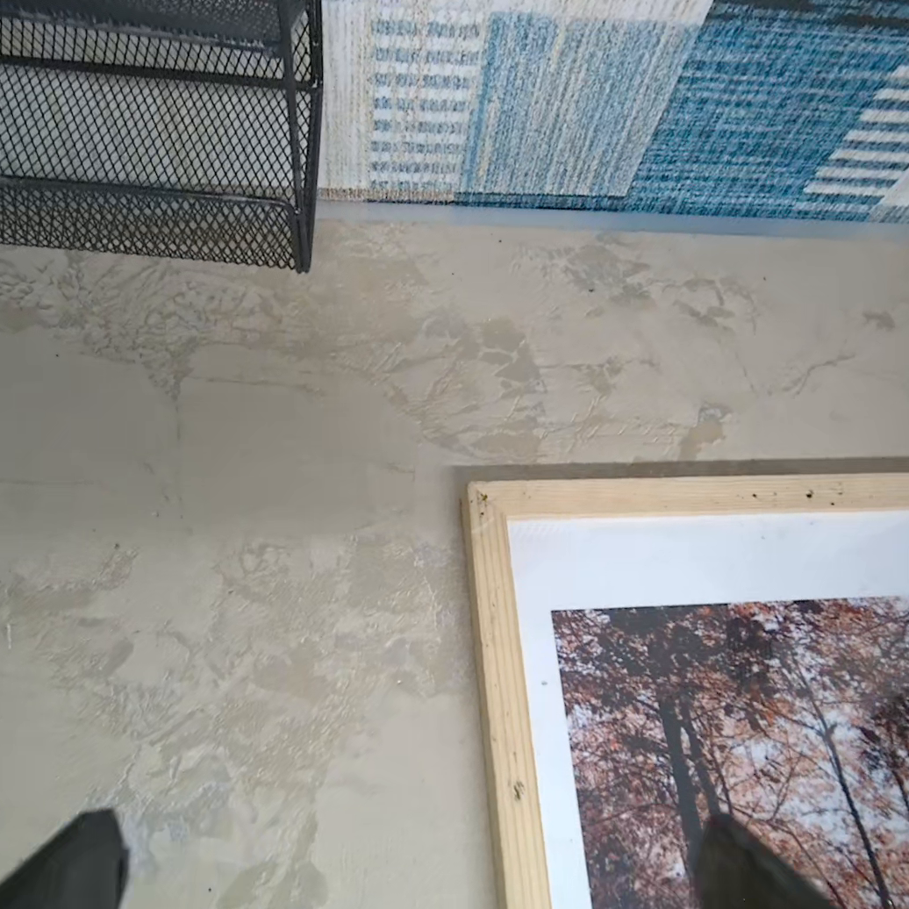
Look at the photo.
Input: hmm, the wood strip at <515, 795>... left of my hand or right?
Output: Right!
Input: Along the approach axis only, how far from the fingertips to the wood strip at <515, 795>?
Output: Close to 0.137 meters.
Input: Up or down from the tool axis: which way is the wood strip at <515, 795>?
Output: It's down in the gripper's frame.
